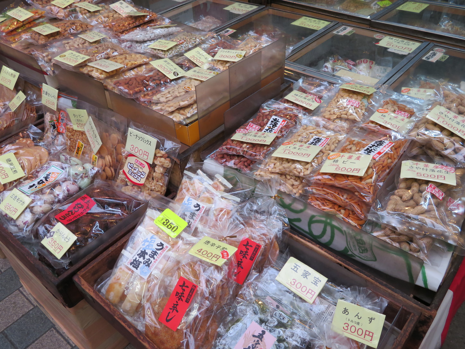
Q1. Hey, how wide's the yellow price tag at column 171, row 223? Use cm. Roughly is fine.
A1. 4 cm

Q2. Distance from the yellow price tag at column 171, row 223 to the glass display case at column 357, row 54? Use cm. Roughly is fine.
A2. 74 cm

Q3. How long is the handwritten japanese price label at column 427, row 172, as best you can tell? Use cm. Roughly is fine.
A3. 9 cm

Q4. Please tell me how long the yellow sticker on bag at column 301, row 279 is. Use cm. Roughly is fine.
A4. 6 cm

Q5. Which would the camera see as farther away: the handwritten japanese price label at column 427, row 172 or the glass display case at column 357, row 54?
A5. the glass display case

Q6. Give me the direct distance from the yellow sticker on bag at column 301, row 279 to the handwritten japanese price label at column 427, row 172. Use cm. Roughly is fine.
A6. 26 cm

